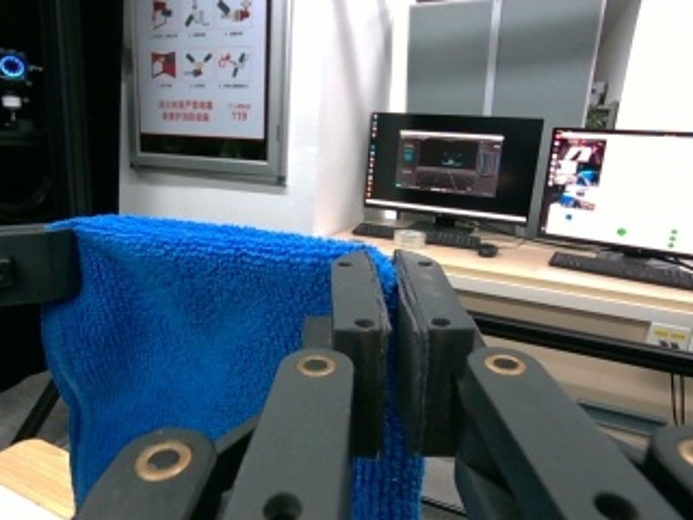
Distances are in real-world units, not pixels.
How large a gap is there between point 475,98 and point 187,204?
1.12m

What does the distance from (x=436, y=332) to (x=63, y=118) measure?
5.183 feet

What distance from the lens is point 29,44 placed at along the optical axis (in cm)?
139.4

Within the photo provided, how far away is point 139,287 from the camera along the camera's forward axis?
6.16 inches

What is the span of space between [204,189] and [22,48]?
66.1 centimetres

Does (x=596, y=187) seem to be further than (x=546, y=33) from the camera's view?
No

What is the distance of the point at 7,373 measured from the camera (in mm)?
1757

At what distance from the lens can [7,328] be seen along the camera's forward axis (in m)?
1.72

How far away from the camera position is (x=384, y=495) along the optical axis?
0.10m

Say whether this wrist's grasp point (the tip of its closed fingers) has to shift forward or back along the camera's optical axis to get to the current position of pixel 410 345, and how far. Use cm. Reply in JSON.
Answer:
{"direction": "back", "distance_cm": 3.0}

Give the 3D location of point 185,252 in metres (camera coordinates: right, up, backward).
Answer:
(-0.048, 0.002, -0.138)

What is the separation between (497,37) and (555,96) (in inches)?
11.71

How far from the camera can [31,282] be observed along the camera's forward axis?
0.503 ft

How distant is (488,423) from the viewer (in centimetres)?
6.3

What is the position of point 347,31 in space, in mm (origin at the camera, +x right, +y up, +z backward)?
(3, 721, -1479)

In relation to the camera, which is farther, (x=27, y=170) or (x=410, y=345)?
(x=27, y=170)

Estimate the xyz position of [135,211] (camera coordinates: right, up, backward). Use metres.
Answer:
(-0.782, 0.180, -1.727)

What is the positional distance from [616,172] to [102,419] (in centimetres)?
157.9

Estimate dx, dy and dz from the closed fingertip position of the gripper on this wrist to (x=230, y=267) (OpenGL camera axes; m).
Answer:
(-0.040, 0.004, -0.022)

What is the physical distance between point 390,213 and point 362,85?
495 millimetres

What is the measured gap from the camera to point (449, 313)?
3.22 inches

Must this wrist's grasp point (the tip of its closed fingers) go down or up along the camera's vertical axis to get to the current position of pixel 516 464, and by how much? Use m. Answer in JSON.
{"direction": "down", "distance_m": 0.017}

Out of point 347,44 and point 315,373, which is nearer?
point 315,373

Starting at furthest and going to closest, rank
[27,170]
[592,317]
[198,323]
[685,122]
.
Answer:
[685,122], [27,170], [592,317], [198,323]

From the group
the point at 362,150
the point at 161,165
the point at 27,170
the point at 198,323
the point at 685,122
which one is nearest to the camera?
the point at 198,323

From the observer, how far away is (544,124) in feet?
5.54

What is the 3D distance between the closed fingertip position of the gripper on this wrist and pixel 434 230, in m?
1.62
